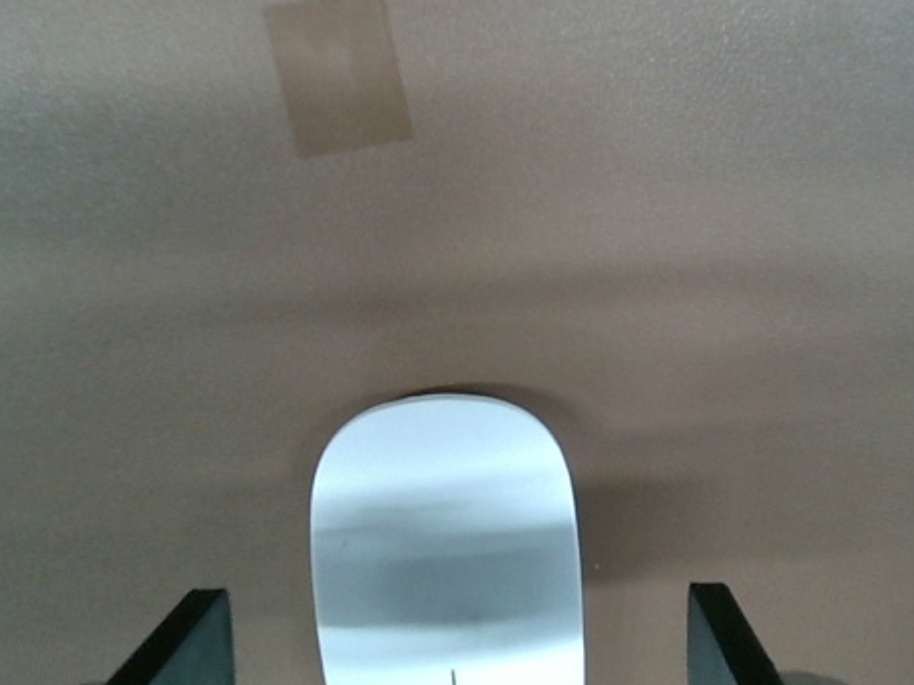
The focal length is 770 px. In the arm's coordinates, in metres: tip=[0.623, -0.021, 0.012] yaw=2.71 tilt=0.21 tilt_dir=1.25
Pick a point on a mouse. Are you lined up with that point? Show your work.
Mouse: at (451, 590)
Going straight down, the gripper lands at: (464, 583)
Error right in the picture ≈ -0.003 m
Error up in the picture ≈ -0.001 m
Picture right, in the arm's axes = (cos(yaw), sin(yaw)) = (cos(2.71), sin(2.71)) = (-0.908, 0.418)
Picture up, in the arm's axes = (-sin(yaw), cos(yaw)) = (-0.418, -0.908)
Move = error right * picture right + error up * picture up = -0.003 * (-0.908, 0.418) + (-0.001) * (-0.418, -0.908) = (0.003, 0.000) m
Goal = tip + move = (0.623, -0.021) + (0.003, 0.000) = (0.626, -0.021) m
Distance to move = sqrt(0.003^2 + 0.000^2) = 0.003 m
Lined up (within 0.02 m)? 0.003 < 0.02, so yes
